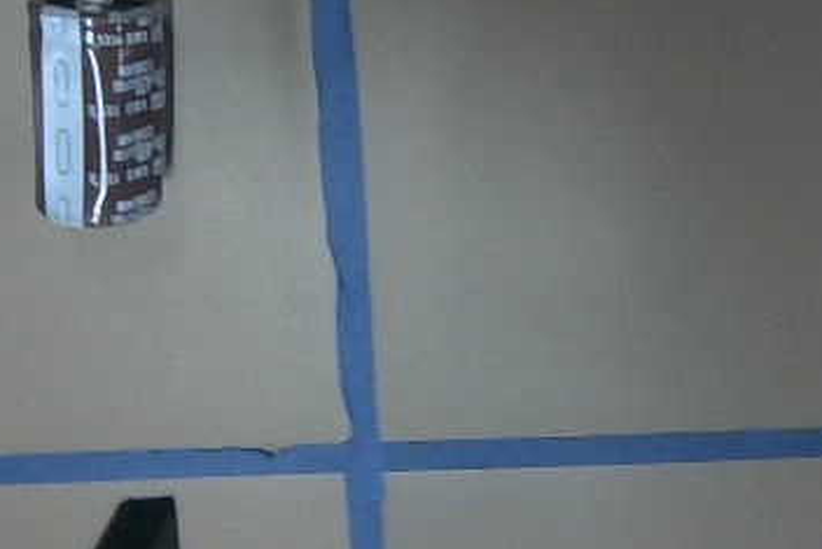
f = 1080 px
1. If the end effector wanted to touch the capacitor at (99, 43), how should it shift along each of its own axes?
8.2 centimeters left, 6.8 centimeters up, 8.6 centimeters forward
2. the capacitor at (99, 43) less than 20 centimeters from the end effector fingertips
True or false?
True
